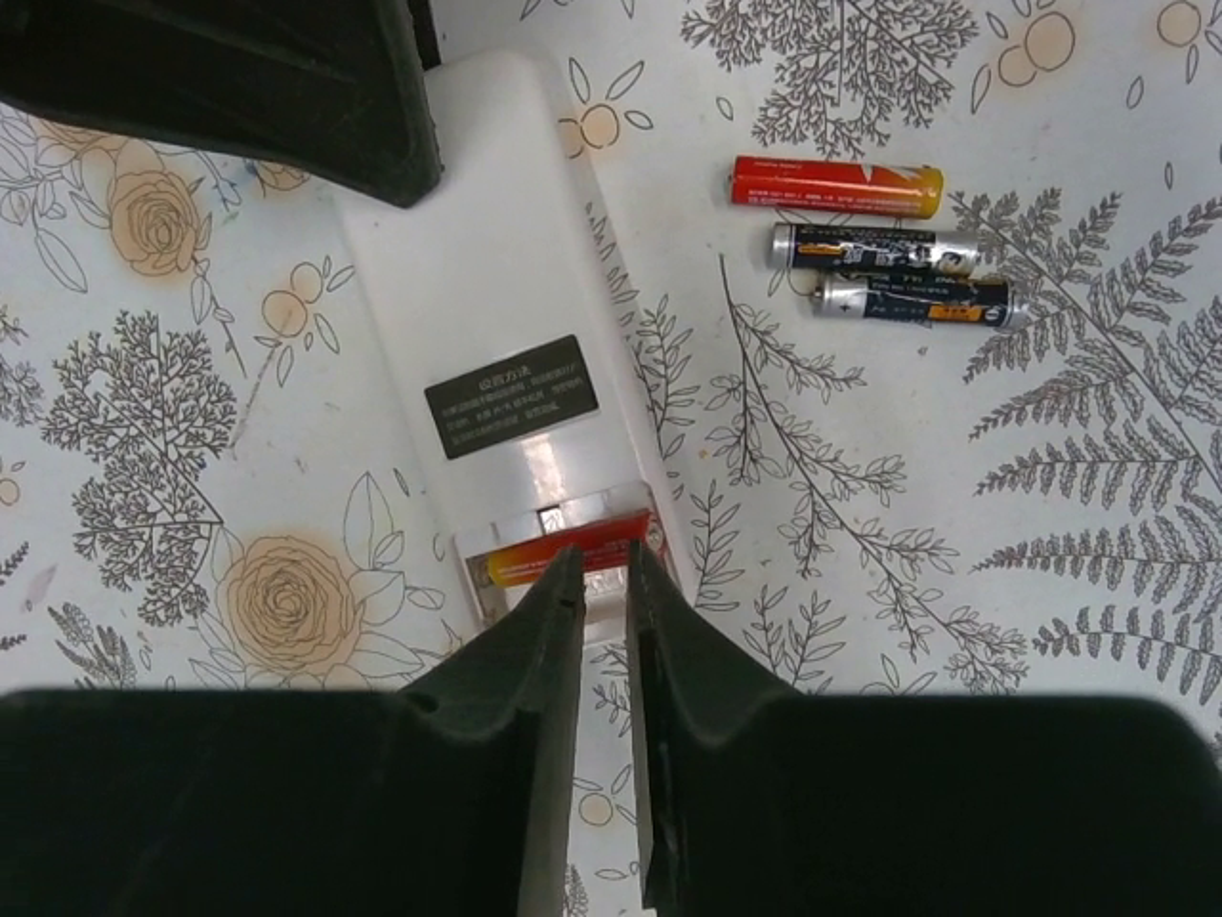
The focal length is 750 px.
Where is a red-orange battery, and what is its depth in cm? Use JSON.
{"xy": [766, 182], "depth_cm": 15.8}
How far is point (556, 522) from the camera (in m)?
0.168
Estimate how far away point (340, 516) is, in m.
0.195
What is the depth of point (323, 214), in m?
0.185
